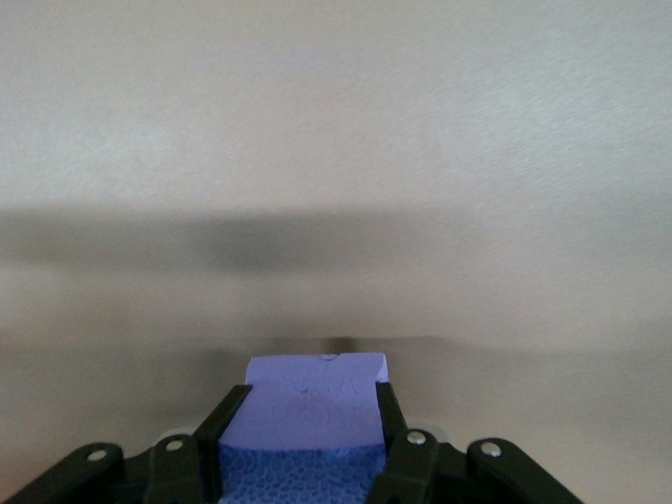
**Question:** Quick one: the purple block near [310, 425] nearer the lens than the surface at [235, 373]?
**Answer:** yes

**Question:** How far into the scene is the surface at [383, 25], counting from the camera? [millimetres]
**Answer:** Close to 177 mm.

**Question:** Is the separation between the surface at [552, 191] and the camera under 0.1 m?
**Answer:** no

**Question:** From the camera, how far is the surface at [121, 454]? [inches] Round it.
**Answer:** Close to 4 in.

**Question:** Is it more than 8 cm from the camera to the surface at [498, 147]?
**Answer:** yes

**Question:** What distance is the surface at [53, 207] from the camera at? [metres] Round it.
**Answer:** Somewhere near 0.22 m.

